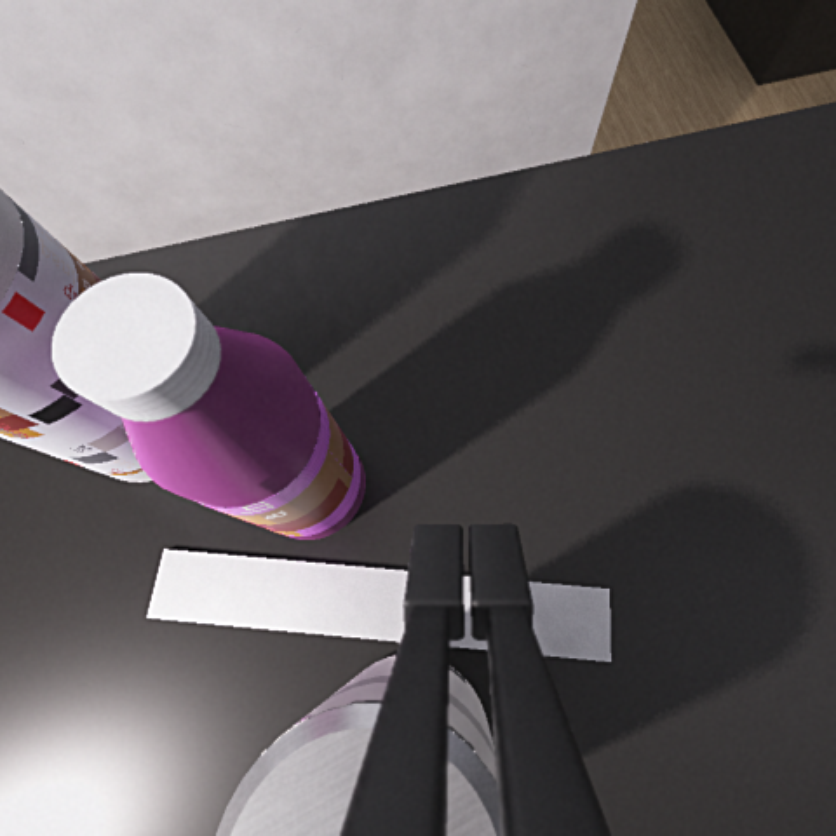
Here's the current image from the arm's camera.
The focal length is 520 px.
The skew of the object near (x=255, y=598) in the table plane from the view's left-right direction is 6°.
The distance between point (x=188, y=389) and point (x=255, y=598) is 15.2 centimetres.
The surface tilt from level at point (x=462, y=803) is 0°.
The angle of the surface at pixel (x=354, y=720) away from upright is 46°.
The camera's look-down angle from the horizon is 70°.
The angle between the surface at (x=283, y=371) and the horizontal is 67°.
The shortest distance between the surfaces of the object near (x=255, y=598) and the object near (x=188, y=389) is 1.0 centimetres.
